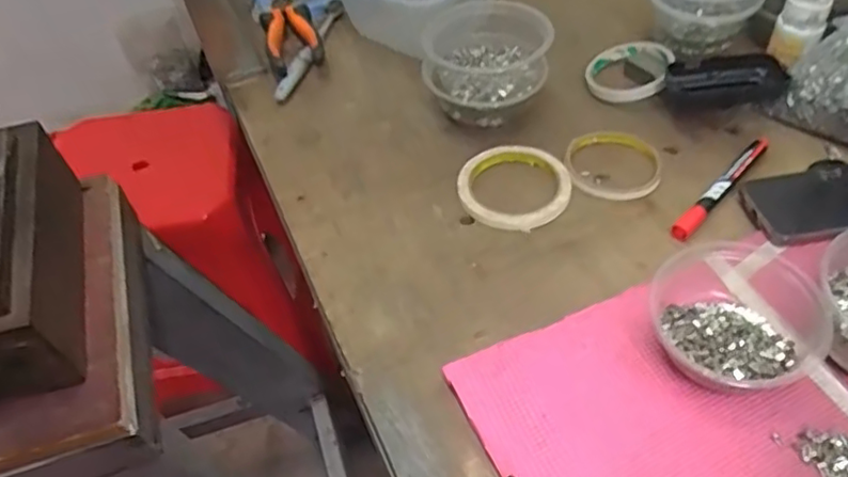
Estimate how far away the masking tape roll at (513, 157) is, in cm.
57.7
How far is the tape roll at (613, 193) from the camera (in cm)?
59.5
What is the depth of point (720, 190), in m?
0.562
